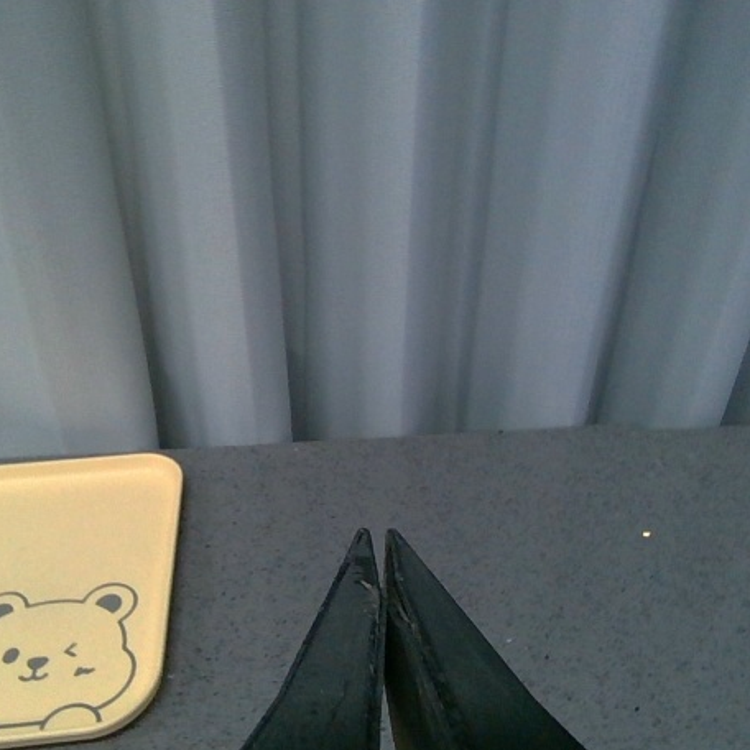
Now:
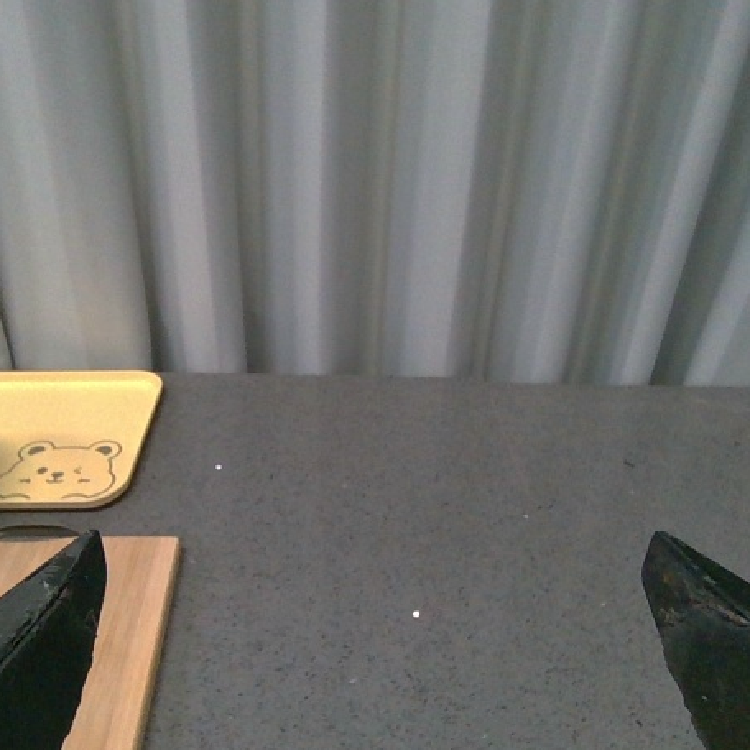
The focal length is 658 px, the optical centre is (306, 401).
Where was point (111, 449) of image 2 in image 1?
[120, 601]
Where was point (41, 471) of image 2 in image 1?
[10, 657]
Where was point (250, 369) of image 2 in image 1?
[298, 434]
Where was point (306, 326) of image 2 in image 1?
[380, 372]
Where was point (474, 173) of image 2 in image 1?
[633, 137]
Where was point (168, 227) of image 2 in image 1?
[178, 242]
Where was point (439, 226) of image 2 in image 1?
[577, 218]
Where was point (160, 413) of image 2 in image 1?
[186, 522]
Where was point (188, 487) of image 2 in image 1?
[260, 668]
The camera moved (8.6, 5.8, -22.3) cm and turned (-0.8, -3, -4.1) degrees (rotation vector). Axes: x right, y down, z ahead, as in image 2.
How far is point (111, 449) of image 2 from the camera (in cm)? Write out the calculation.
Same point in image 1: (120, 601)
Lens distortion: small
Without the rotation = (120, 601) rotated by (0.8, 3, 4.1) degrees = (144, 576)
Disparity in y = 576 - 449 = 127 px
Pixels from centre = 576 - 401 = 175 px
Depth = (focal length × move down - pixels from centre × move ahead) / disparity = (658 × 5.8 - 175 × (-22.3)) / 127 = (3816.4 - (-3902.5)) / 127 = 7718.9 / 127 = 60.8 cm
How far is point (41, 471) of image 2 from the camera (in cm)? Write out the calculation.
Same point in image 1: (10, 657)
Lens distortion: small
Without the rotation = (10, 657) rotated by (0.8, 3, 4.1) degrees = (35, 621)
Disparity in y = 621 - 471 = 150 px
Pixels from centre = 621 - 401 = 220 px
Depth = (focal length × move down - pixels from centre × move ahead) / disparity = (658 × 5.8 - 220 × (-22.3)) / 150 = (3816.4 - (-4906)) / 150 = 8722.4 / 150 = 58.1 cm
